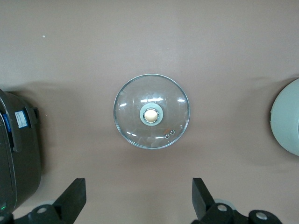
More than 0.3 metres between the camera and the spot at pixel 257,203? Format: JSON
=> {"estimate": true}
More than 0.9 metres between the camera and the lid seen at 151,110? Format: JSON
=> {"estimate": false}
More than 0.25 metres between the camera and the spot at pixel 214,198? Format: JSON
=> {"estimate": true}
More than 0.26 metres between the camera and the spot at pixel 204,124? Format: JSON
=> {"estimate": true}
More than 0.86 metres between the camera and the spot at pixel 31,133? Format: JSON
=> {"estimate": false}
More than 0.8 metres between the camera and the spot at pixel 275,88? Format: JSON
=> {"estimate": false}
